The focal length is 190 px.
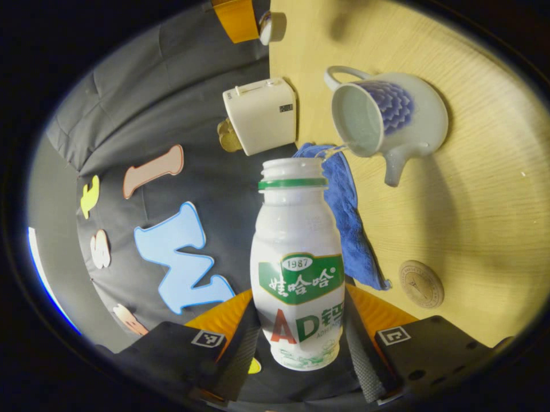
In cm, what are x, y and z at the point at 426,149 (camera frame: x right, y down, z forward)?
(10.2, -4.6, 8.6)

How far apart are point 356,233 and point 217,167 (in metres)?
0.460

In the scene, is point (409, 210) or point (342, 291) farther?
point (409, 210)

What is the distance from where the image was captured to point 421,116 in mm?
71

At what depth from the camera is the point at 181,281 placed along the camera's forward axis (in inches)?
18.38

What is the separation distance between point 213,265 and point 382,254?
16.98 inches

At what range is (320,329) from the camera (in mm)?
87

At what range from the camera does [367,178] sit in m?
0.247

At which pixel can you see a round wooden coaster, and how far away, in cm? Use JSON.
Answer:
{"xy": [421, 284], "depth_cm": 17.1}

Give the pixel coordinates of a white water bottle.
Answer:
(299, 268)

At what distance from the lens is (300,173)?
93mm

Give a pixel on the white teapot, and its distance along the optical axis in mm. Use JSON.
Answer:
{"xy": [387, 117], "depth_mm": 75}

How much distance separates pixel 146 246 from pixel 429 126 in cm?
73.3

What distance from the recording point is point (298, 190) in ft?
0.305

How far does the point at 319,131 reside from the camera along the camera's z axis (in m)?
0.347

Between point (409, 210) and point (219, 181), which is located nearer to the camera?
point (409, 210)

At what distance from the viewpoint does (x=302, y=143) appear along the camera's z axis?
49.7 cm

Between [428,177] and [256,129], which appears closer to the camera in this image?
[428,177]

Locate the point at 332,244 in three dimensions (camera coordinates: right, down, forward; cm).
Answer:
(3.1, 2.4, 9.2)

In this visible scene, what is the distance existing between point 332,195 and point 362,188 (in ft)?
0.325
